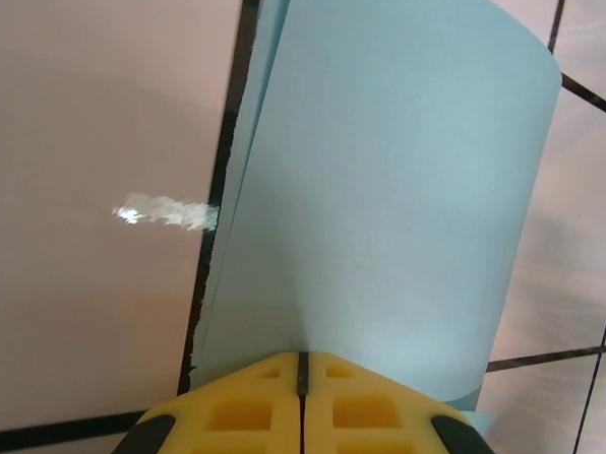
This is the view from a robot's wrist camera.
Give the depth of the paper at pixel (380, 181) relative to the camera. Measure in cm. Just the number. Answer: 10
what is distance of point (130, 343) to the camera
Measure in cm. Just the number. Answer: 7
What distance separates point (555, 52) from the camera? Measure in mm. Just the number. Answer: 128
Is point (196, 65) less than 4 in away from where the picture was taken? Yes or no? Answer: yes
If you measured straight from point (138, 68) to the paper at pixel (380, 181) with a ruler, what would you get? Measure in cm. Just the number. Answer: 6
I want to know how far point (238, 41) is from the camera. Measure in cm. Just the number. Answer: 7
